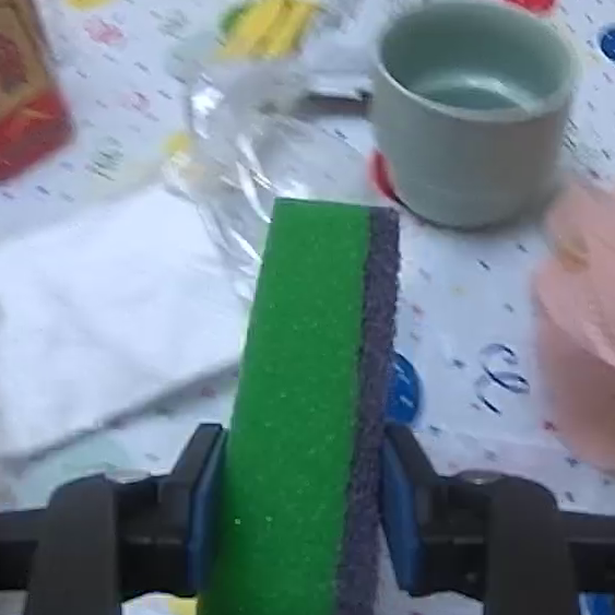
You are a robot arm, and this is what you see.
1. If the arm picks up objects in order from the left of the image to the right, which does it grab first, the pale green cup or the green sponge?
the green sponge
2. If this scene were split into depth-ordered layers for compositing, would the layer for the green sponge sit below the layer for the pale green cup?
no
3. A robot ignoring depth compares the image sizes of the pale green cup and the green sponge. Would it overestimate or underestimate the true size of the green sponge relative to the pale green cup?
overestimate
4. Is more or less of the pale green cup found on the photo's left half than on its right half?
less
